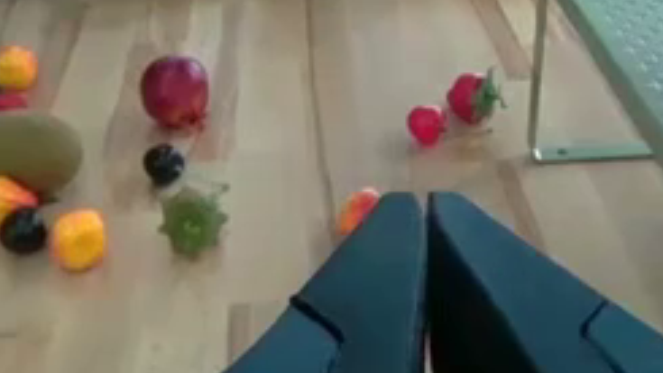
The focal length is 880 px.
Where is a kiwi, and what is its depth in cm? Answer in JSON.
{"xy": [23, 144], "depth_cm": 51.1}
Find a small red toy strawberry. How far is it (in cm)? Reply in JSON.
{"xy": [474, 95], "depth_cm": 58.7}
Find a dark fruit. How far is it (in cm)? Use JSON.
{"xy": [166, 163], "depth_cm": 53.2}
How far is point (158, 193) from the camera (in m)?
0.534
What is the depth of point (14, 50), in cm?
63.3
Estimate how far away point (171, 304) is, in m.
0.453
